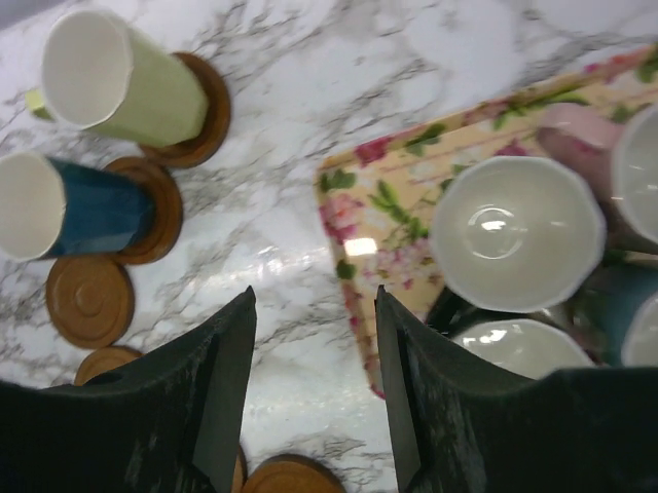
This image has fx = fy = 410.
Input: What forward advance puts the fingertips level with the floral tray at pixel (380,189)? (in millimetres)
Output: About 178 millimetres along the axis.
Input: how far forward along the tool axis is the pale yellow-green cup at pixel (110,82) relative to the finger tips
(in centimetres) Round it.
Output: I'd say 19 centimetres.
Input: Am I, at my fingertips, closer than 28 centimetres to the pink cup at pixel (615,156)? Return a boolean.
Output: true
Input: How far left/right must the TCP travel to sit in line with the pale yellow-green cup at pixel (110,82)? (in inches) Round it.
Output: About 6 inches left, I think.
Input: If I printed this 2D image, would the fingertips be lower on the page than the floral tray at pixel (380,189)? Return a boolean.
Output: True.
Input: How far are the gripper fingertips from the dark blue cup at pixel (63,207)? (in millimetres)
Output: 238 millimetres.
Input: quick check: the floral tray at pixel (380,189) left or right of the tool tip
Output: My answer: right.
